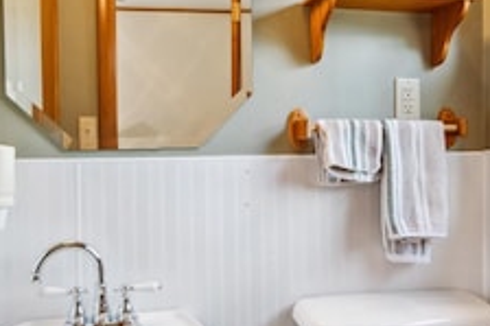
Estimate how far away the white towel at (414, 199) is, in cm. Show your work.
Edge pixels: (415, 120), (414, 263)
True size: about 34.5 cm
Apparent size = sqrt((415 - 414)^2 + (263 - 120)^2) = 143 px
Focal length: about 520 px
Depth = focal length * true size / apparent size = 520 * 34.5 / 143 = 125.5 cm
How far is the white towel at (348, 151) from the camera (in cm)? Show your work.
Edge pixels: (314, 148), (383, 148)
True size: about 16.4 cm
Apparent size = 383 - 314 = 69 px
Depth = focal length * true size / apparent size = 520 * 16.4 / 69 = 123.6 cm
